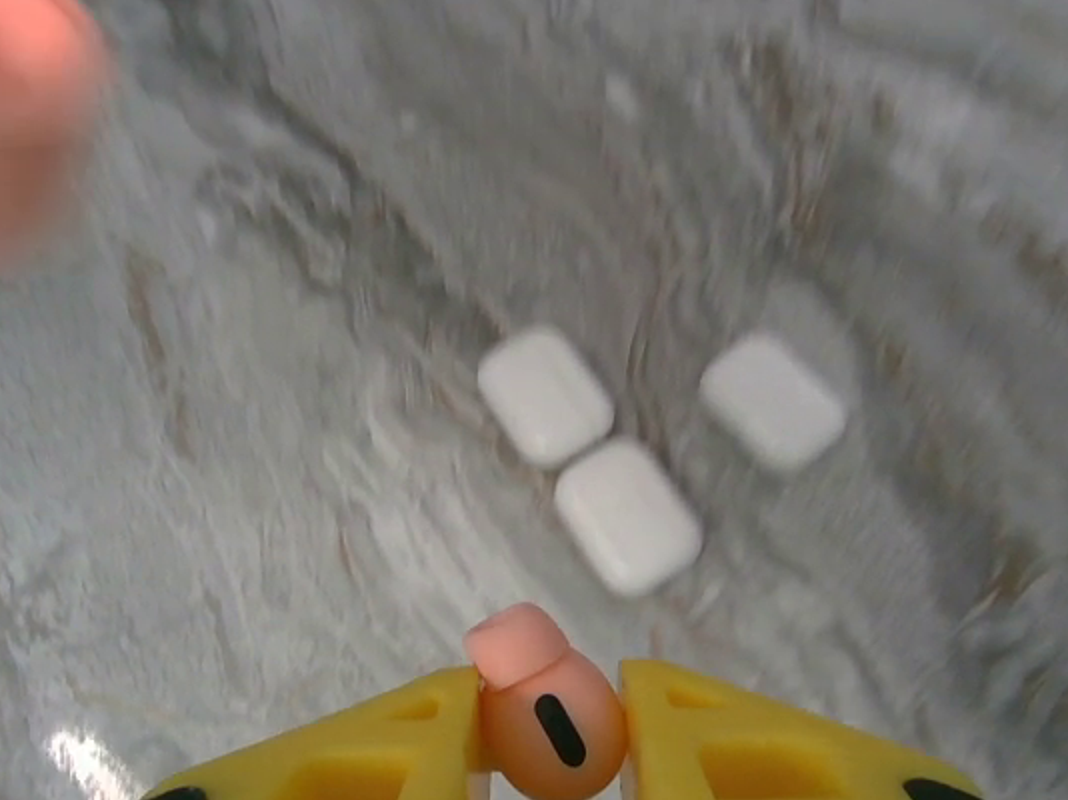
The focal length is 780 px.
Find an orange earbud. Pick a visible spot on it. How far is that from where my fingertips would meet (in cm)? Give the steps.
Where the fingertips would meet: at (553, 700), depth ≈ 9.3 cm
Orange earbud: at (547, 719), depth ≈ 8.0 cm
Ahead = object depth − fingertip depth = 8.0 − 9.3 = -1.3 cm
Right of the fingertips ≈ -0.1 cm
Down from the fingertips ≈ -0.3 cm
Straight-line distance = √(ahead² + right² + down²) = √((-1.3)² + (-0.1)² + (-0.3)²) = 1.3 cm
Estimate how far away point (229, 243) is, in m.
0.388
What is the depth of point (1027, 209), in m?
0.384
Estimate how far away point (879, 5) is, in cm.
44.0
